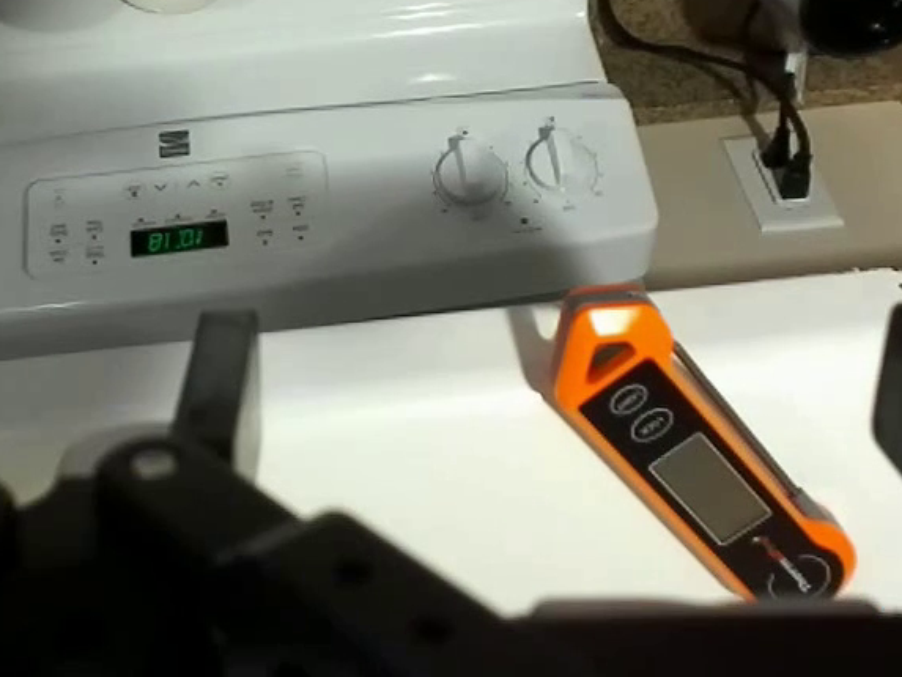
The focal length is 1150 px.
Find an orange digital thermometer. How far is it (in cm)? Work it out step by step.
Pixel: (639, 400)
Edge pixels: (640, 496), (736, 415)
Size in pixels = sqrt((736 - 640)^2 + (496 - 415)^2) = 126 px
Real size: about 3.9 cm
Depth = focal length * real size / size in pixels = 1150 * 3.9 / 126 = 35.6 cm
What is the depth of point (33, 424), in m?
0.379
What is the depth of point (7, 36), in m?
1.003
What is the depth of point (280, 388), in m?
0.371
